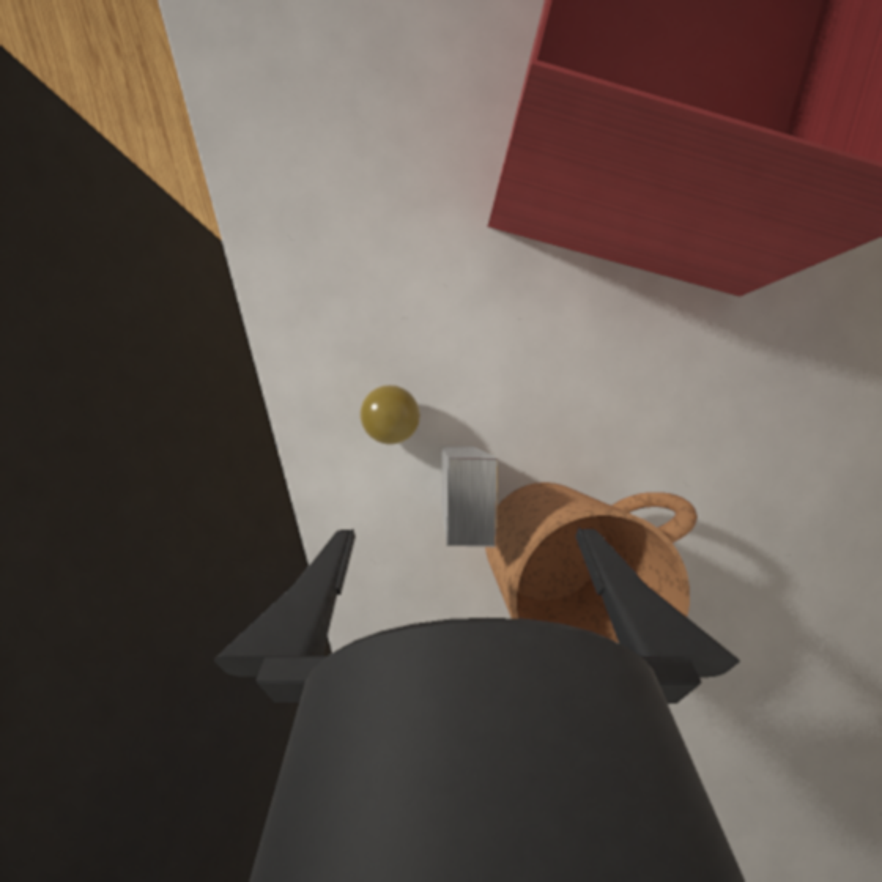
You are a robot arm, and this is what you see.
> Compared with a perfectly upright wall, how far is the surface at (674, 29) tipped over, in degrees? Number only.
90
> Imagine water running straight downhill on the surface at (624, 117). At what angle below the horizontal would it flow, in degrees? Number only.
90
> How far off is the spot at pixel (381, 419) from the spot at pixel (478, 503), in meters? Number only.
0.083
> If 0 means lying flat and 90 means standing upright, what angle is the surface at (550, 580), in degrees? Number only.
0
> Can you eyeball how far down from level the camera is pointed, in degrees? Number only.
87
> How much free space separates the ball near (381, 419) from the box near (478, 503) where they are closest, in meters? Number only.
0.022
